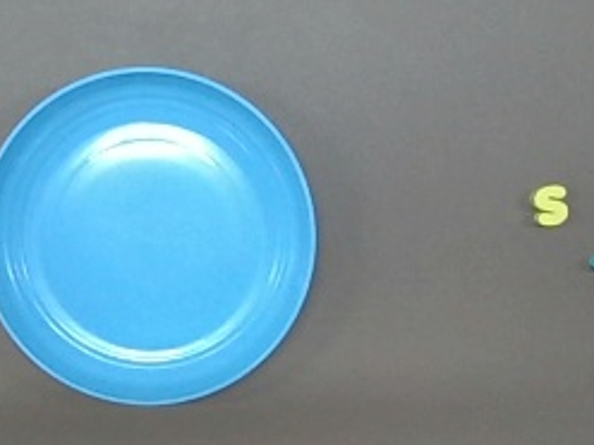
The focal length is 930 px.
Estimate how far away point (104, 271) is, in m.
0.562
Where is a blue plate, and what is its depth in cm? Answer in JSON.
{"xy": [149, 221], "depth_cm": 56.0}
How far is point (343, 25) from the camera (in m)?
0.555
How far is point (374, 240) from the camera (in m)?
0.567
